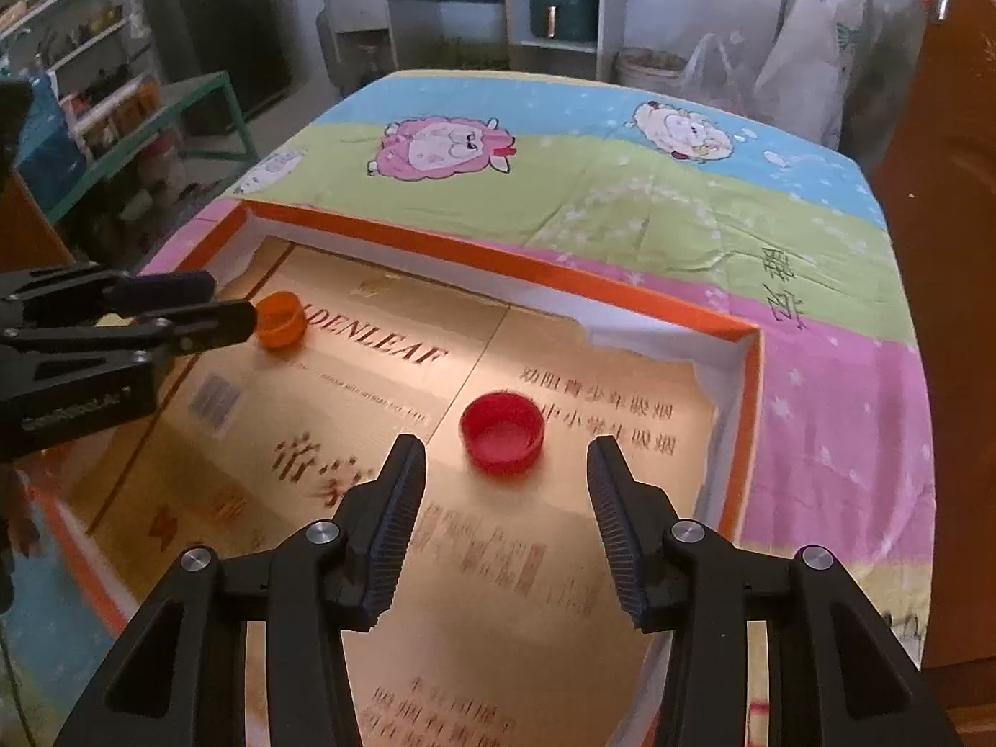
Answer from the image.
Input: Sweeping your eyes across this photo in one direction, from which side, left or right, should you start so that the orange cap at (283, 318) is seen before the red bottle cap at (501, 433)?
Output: left
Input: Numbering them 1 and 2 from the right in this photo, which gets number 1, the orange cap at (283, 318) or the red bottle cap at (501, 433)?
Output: the red bottle cap
